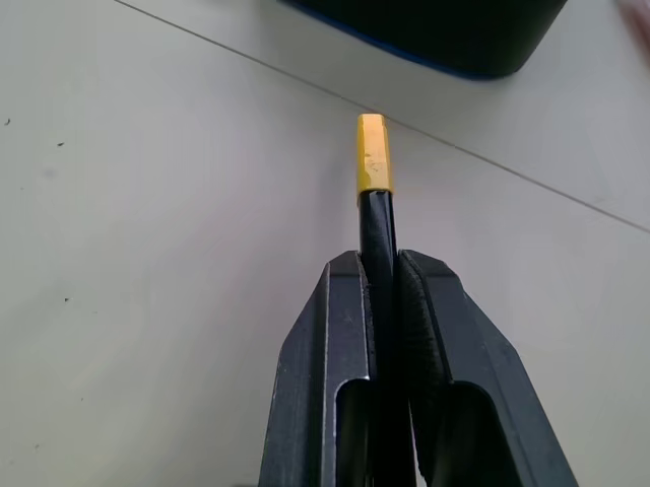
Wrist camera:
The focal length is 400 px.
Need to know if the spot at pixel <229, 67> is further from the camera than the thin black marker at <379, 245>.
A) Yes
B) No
A
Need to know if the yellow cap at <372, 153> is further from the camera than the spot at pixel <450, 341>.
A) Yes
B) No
A
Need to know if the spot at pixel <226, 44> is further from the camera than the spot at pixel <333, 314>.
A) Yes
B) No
A
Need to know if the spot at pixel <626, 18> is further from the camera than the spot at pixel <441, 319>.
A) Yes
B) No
A
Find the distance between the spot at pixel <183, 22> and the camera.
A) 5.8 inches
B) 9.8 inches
B
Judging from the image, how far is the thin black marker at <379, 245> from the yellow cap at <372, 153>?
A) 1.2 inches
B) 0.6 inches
A
